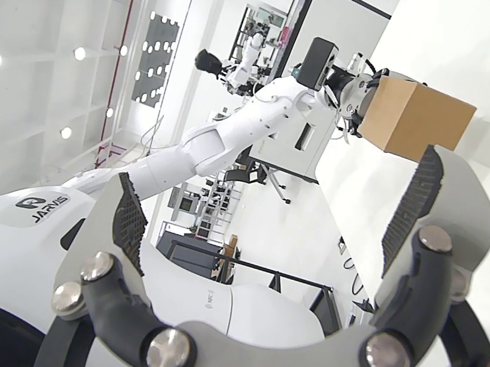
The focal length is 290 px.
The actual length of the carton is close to 11.5 cm.
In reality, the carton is 8.1 cm wide.
